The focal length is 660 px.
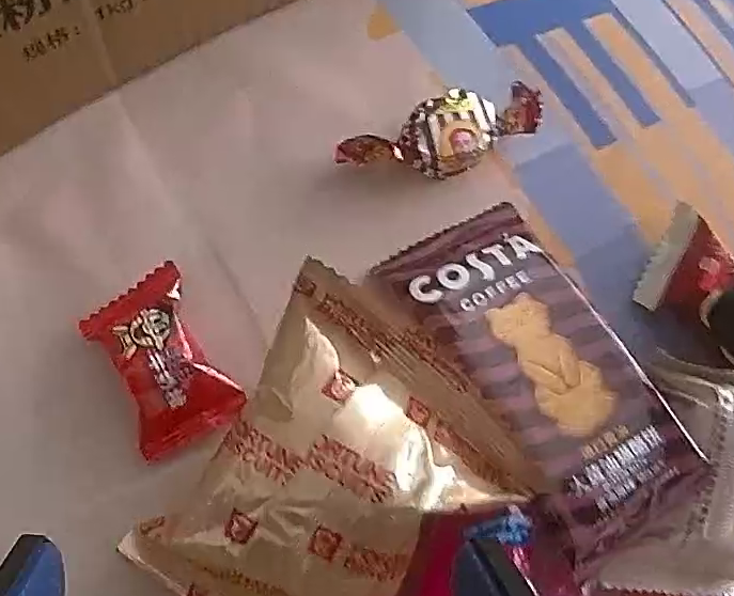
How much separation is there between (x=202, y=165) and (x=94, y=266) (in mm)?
41

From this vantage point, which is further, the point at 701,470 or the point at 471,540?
the point at 701,470

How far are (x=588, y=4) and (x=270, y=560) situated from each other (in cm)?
21.1

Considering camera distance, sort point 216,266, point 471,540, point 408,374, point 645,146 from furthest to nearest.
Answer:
point 645,146, point 216,266, point 408,374, point 471,540

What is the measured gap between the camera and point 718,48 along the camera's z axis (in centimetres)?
22.0

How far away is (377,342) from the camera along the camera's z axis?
0.129 metres

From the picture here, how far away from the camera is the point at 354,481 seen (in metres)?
0.116

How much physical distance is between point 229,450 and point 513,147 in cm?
12.2

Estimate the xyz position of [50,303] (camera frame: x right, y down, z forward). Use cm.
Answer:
(-8.3, 0.0, 15.8)

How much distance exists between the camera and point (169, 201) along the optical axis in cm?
17.1

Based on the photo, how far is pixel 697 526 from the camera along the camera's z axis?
140 mm

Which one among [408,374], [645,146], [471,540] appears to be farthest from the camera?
[645,146]

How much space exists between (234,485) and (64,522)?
0.056 meters

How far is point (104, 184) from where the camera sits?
0.558 feet

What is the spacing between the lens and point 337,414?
120 mm

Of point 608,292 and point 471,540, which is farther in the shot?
point 608,292

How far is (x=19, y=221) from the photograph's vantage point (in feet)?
0.538

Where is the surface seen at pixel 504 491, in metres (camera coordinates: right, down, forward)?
(0.030, 0.040, 0.132)

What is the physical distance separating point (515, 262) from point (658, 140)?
82 mm

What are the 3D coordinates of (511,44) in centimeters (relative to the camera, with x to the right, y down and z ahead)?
(5.0, -8.4, 20.3)

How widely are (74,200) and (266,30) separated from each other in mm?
79

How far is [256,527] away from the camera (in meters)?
0.119

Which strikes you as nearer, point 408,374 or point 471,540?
point 471,540
